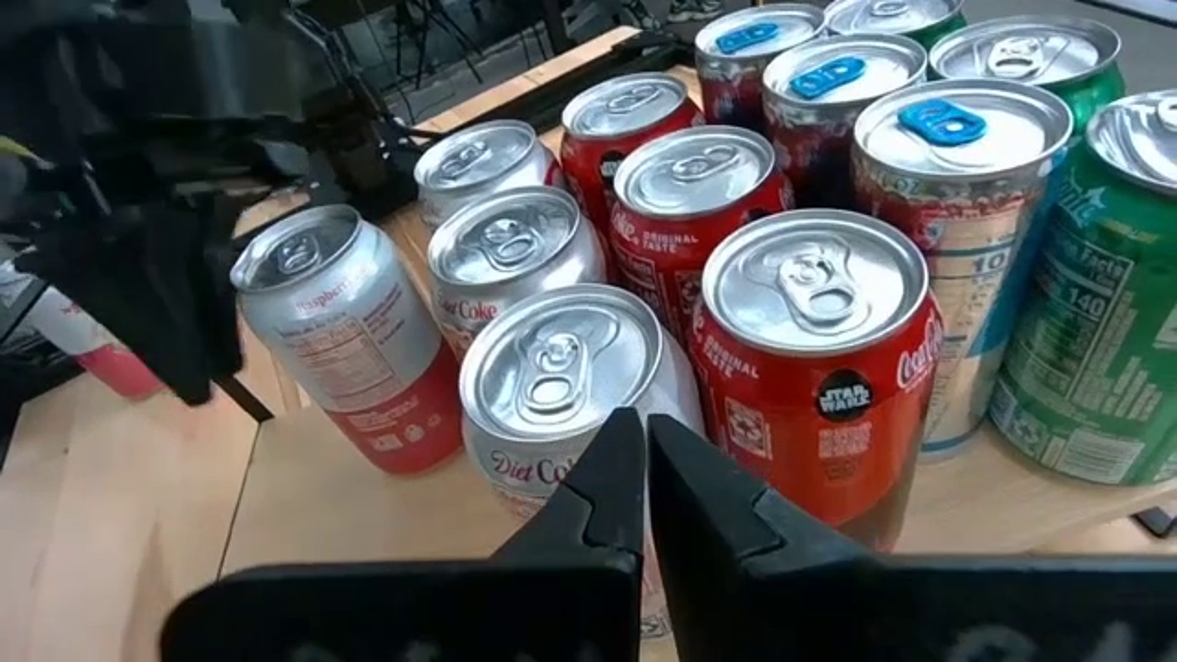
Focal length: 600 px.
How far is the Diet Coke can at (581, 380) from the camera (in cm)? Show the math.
Real size ≈ 5.7 cm
Edge pixels: (465, 439), (669, 337)
Size in pixels = √((669 - 465)² + (439 - 337)²) = 228 px
Depth = focal length · real size / size in pixels = 600 · 5.7 / 228 = 15.0 cm
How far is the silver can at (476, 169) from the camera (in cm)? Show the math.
Real size ≈ 5.4 cm
Edge pixels: (420, 187), (544, 148)
Size in pixels = √((544 - 420)² + (187 - 148)²) = 130 px
Depth = focal length · real size / size in pixels = 600 · 5.4 / 130 = 24.9 cm
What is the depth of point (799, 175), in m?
0.204
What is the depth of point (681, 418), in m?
0.148
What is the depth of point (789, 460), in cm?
15.6
